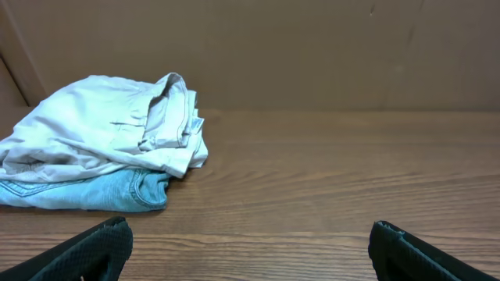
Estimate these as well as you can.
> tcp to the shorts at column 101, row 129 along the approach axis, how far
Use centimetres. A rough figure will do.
Roughly 27 centimetres.
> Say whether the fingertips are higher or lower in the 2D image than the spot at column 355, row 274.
Higher.
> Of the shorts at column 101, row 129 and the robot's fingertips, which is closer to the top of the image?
The shorts at column 101, row 129.
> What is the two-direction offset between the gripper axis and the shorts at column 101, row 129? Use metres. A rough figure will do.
Left 0.22 metres and down 0.08 metres.
